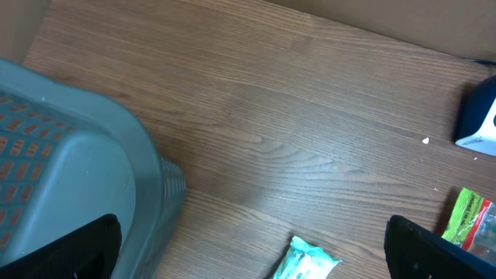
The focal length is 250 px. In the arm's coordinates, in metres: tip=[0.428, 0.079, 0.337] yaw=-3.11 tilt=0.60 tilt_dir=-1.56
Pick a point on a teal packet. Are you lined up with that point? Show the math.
Teal packet: pixel (307, 263)
Spot straight below the gripper: (244, 188)
Error right in the image ~ 0.099 m
Error up in the image ~ -0.112 m
Image right, in the arm's axes = (cos(yaw), sin(yaw)) = (cos(-3.11), sin(-3.11)) = (-1.000, -0.032)
Image up, in the arm's axes = (-sin(yaw), cos(yaw)) = (0.032, -1.000)
Move = error right * image right + error up * image up = 0.099 * (-1.000, -0.032) + (-0.112) * (0.032, -1.000) = (-0.103, 0.109) m
Goal = tip + move = (0.428, 0.079) + (-0.103, 0.109) = (0.325, 0.188) m
Distance to move = sqrt((-0.103)**2 + 0.109**2) = 0.150 m
Lined up (within 0.02 m)? 0.150 >= 0.02, so no
